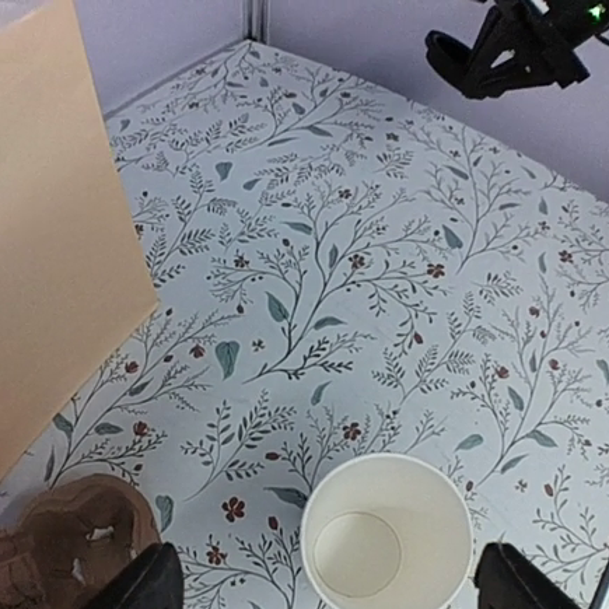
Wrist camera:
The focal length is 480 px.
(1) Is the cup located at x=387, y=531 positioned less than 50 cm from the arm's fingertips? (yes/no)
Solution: yes
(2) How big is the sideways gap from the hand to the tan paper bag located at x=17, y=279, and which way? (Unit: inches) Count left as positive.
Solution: 7.1
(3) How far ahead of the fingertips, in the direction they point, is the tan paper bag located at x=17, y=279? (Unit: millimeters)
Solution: 160
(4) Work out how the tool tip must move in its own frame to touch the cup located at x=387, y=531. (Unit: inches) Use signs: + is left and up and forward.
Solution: -1.6, -7.0, 6.3
